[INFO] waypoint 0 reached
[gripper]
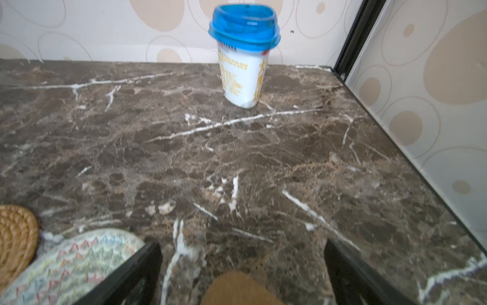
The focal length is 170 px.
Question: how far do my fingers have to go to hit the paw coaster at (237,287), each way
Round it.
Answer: 0 inches left, 2 inches down and 0 inches forward

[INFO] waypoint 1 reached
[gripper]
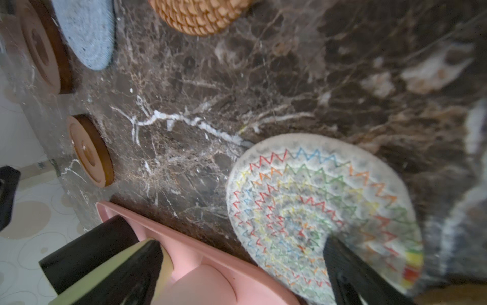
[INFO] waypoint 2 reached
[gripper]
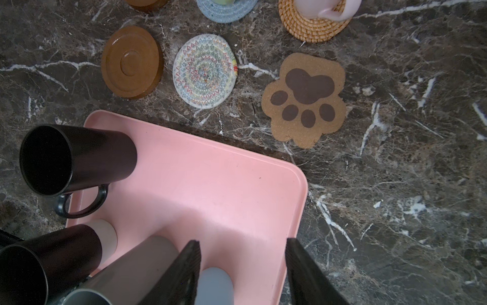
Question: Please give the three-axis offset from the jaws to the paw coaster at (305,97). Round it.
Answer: 3 inches right, 2 inches up and 7 inches forward

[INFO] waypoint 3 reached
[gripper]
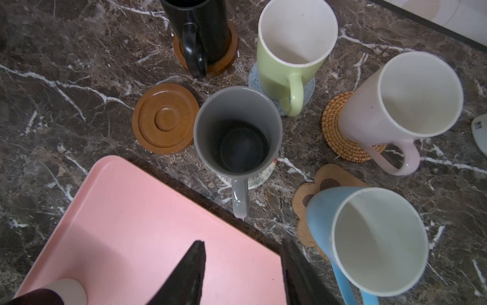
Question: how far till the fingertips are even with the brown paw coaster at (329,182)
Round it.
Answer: 6 inches

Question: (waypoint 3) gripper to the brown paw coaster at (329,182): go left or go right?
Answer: Right

